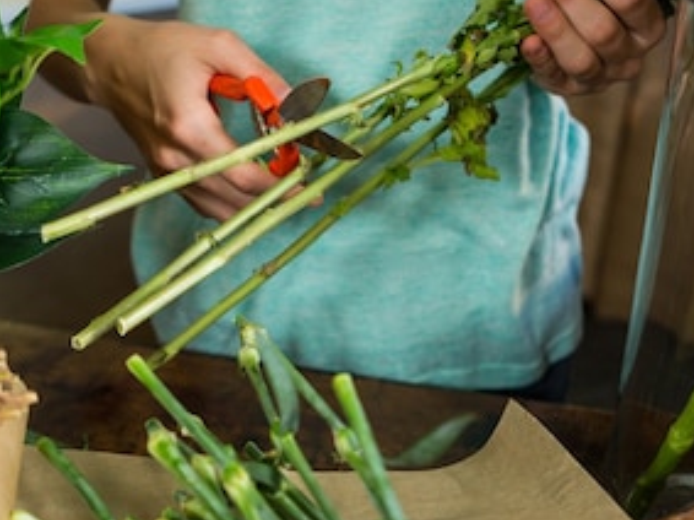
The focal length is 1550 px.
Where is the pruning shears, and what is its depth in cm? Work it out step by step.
Position in the image: (283, 116)
Opposite edges: (217, 74), (354, 160)
Size in pixels = √((354 - 217)² + (160 - 74)²) = 162 px
True size ≈ 13.2 cm
Depth = focal length · true size / size in pixels = 1550 · 13.2 / 162 = 126.3 cm
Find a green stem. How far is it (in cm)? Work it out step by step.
Position in the image: (229, 158)
Opposite edges: (42, 236), (440, 69)
Size in pixels = √((440 - 42)² + (236 - 69)²) = 432 px
True size ≈ 32.0 cm
Depth = focal length · true size / size in pixels = 1550 · 32.0 / 432 = 114.8 cm
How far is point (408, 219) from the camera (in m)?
1.59
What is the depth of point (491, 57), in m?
1.27
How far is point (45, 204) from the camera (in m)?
1.10
